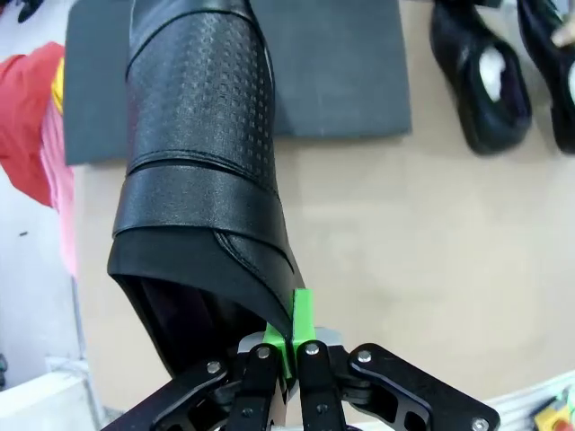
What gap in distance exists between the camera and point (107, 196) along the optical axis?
1.393 feet

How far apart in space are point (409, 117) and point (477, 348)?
309mm

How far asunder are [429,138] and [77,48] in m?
0.493

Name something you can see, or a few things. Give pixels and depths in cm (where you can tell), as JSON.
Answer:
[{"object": "stand", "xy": [341, 73], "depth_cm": 32.5}, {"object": "shoe", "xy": [199, 162]}]

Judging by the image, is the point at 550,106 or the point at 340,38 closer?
the point at 340,38

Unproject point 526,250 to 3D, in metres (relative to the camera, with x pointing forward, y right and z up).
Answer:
(0.363, 0.322, -0.040)

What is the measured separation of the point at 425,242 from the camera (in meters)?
0.379

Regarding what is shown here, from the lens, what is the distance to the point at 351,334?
0.380m

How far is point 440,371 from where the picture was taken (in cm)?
36.3

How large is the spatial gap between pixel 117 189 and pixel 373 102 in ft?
1.185

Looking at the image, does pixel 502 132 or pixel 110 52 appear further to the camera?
pixel 110 52

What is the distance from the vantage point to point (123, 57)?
336 millimetres

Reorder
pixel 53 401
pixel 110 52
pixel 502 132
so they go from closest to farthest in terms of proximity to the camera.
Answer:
pixel 502 132 → pixel 110 52 → pixel 53 401

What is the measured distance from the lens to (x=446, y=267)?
374 millimetres

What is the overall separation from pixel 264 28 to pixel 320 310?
1.109ft

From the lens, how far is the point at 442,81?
388 mm

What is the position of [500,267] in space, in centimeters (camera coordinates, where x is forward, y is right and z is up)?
(36.6, 27.8, -6.2)

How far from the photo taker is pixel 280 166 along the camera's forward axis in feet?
1.324
